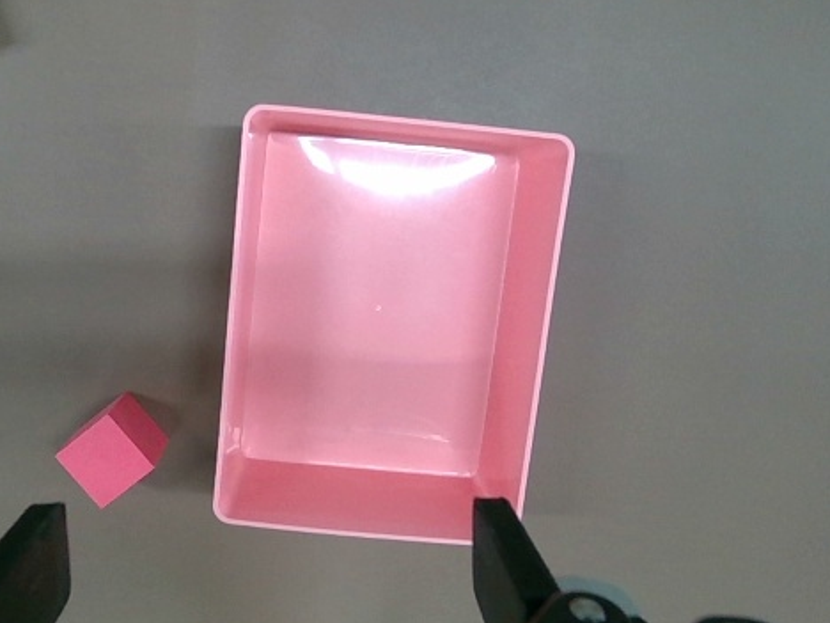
**Question:** How far must I translate sideways so my jaws align with the pink bin at pixel column 543, row 313? Give it in mm.
**Answer:** Right by 184 mm.

**Question:** Along the direction of approach, how far does the pink bin at pixel column 543, row 313 lie ahead of the tips? Give it in mm.
**Answer:** Approx. 348 mm.

